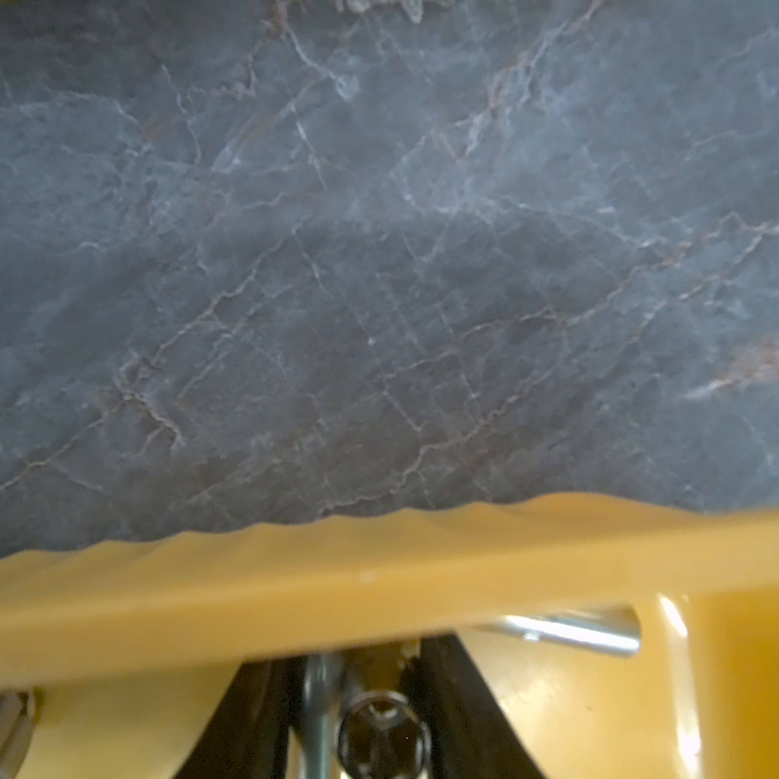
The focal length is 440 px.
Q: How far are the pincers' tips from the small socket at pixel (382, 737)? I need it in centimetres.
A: 2.4 cm.
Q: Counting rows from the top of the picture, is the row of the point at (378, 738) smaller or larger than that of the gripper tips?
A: Larger.
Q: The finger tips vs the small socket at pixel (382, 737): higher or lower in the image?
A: Higher.
